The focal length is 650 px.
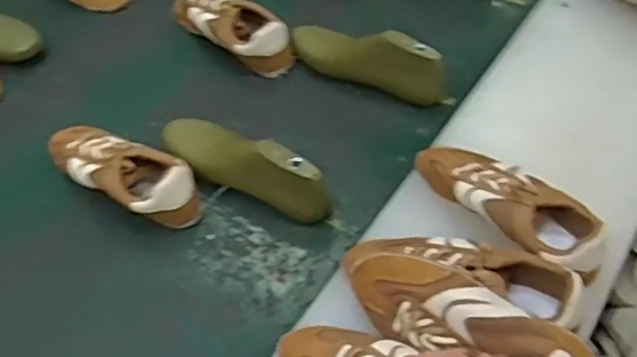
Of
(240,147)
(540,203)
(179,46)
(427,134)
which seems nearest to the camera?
(540,203)

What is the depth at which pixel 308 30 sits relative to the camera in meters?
0.908

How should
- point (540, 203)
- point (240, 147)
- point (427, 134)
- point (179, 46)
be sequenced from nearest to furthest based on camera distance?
point (540, 203) → point (240, 147) → point (427, 134) → point (179, 46)

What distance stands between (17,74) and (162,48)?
0.213 metres

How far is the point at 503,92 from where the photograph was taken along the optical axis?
0.823m

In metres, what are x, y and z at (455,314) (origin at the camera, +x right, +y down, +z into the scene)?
(0.120, 0.119, 0.568)

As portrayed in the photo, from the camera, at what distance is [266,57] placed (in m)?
0.913

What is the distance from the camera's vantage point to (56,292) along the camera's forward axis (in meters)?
0.724

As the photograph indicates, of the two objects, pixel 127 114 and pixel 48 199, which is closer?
pixel 48 199

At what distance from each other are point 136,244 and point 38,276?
114 millimetres

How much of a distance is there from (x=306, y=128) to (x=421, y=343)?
0.365 m

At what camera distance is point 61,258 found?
2.470ft

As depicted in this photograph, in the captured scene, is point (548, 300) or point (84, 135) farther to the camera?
point (84, 135)

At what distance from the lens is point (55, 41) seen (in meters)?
0.999

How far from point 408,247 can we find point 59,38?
670 millimetres

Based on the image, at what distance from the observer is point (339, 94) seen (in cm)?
89.4

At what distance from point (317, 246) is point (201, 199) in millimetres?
155

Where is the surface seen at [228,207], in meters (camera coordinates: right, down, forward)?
(-0.109, 0.035, 0.786)

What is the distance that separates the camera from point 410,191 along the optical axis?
0.740m

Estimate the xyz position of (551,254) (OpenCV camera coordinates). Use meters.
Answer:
(0.225, 0.074, 0.628)

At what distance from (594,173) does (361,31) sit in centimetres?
45.2

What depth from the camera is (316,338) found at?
59.6cm

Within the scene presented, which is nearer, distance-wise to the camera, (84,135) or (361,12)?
(84,135)
